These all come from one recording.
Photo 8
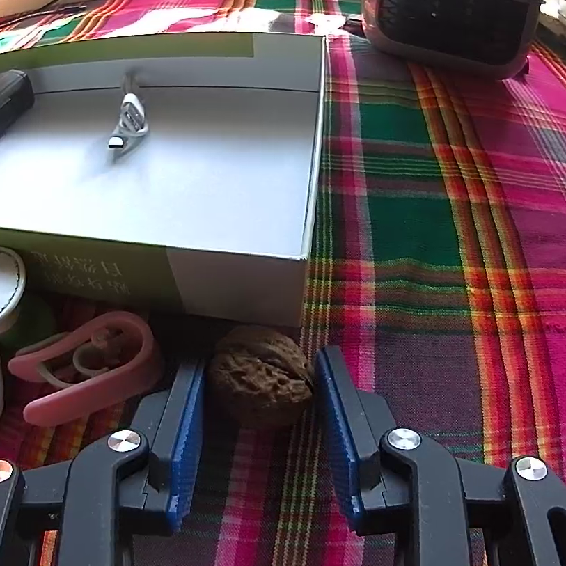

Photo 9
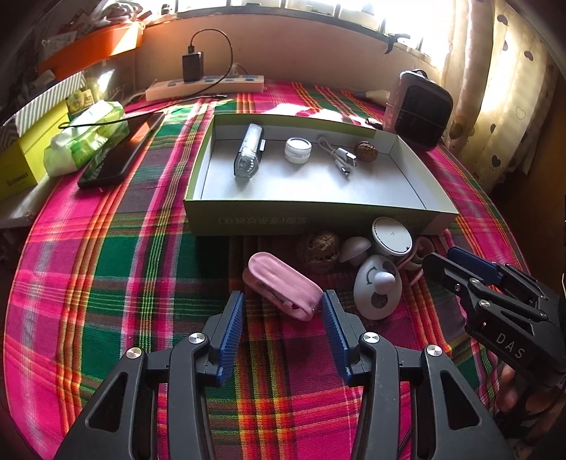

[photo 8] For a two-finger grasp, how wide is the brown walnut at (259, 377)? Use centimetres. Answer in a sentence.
I'd estimate 2.7 cm.
